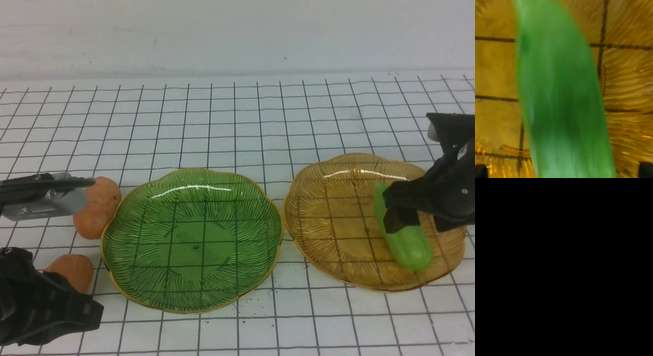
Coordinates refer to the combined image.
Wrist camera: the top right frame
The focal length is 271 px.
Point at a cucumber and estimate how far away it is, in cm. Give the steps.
Position in the image: (565, 119)
Edge pixels: (521, 115), (602, 100)
Size in pixels = sqrt((602 - 521)^2 + (115 - 100)^2) = 82 px
Physical size: about 5.4 cm
Distance from the camera = focal length * physical size / size in pixels = 271 * 5.4 / 82 = 17.8 cm
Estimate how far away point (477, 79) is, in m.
0.184
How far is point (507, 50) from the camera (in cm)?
18.0
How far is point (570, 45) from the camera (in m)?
0.167
